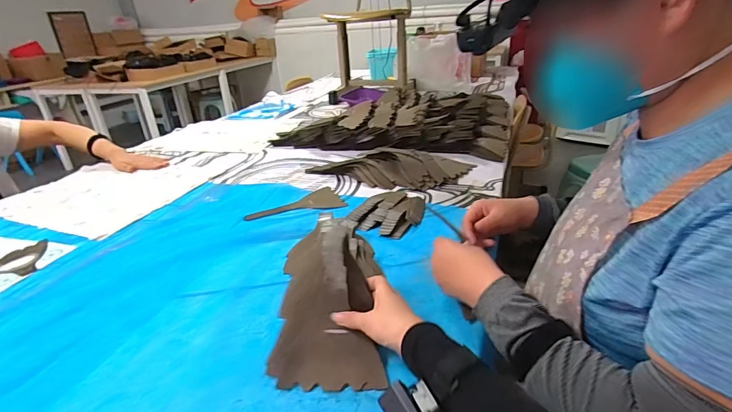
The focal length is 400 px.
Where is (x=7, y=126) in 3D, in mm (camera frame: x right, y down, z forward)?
(-1027, -226, 1156)

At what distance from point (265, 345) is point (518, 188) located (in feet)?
5.96

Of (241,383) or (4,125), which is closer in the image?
(241,383)

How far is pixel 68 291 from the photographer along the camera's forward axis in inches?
25.62

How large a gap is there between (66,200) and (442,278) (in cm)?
98.8

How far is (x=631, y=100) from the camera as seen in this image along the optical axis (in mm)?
426

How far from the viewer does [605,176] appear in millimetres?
530

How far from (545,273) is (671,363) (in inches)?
9.28

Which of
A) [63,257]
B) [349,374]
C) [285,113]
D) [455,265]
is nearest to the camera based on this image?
[349,374]

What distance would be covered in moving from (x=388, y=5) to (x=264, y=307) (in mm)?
1615

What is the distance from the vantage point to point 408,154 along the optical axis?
37.79 inches

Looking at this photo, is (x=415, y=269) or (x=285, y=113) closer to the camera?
(x=415, y=269)

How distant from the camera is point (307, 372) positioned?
0.47m

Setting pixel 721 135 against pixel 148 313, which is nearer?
pixel 721 135

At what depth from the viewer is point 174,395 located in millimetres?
464

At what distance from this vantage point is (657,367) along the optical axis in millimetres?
352

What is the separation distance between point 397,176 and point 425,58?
102.4 centimetres

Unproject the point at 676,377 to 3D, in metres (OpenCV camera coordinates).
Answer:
(0.256, 0.142, 0.334)

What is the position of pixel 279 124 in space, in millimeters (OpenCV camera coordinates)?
(-318, -300, 1484)

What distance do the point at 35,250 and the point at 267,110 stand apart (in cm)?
102.6

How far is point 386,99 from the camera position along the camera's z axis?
1440 mm

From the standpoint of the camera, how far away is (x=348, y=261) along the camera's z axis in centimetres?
52.1

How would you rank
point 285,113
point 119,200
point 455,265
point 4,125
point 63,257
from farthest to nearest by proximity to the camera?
point 285,113 → point 4,125 → point 119,200 → point 63,257 → point 455,265
